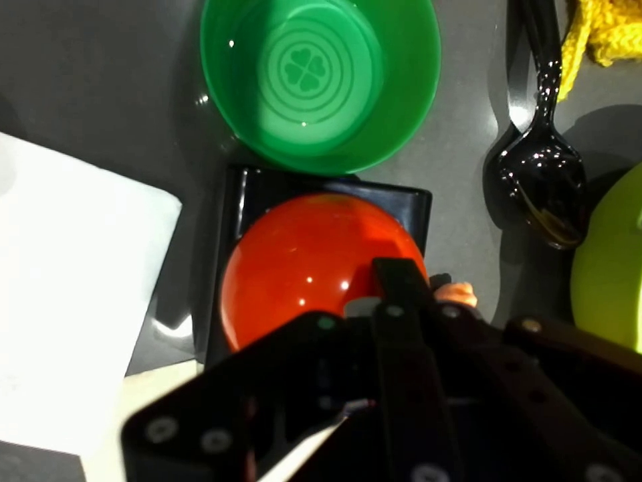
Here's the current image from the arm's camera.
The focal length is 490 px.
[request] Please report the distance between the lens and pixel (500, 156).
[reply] 31.1 centimetres.
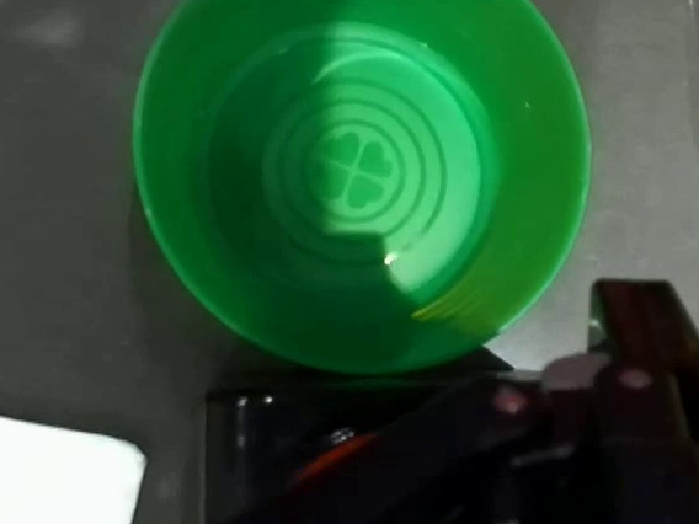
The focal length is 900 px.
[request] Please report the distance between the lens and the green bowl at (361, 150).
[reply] 28.1 centimetres.
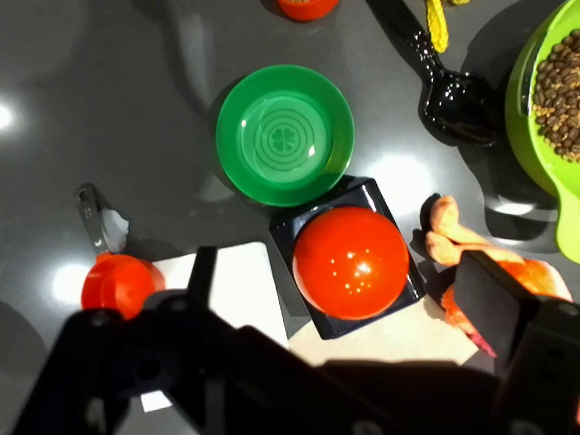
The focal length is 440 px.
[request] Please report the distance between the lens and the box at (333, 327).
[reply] 37.3 centimetres.
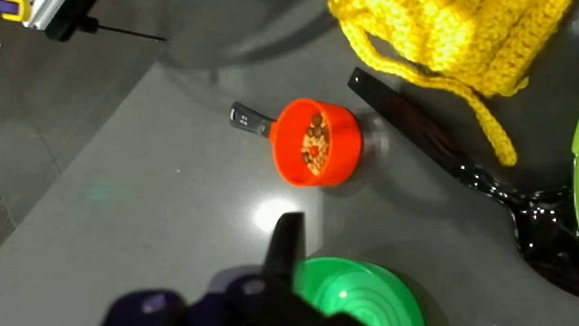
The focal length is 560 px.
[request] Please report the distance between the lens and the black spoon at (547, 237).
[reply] 32.4 centimetres.
